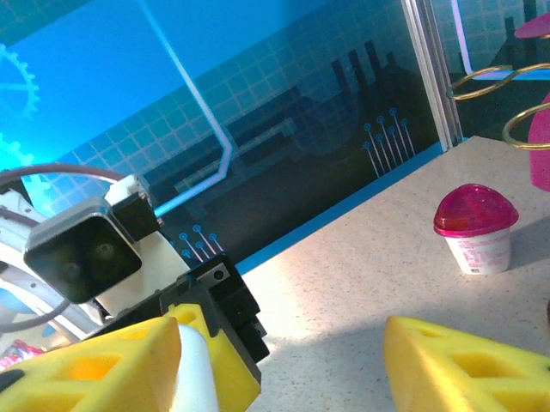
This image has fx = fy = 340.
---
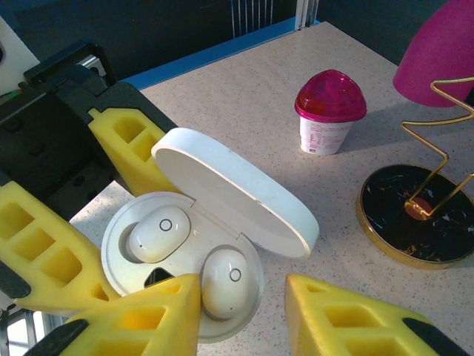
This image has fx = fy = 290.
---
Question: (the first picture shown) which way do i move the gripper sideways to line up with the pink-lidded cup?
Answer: right

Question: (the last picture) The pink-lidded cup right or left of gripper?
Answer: right

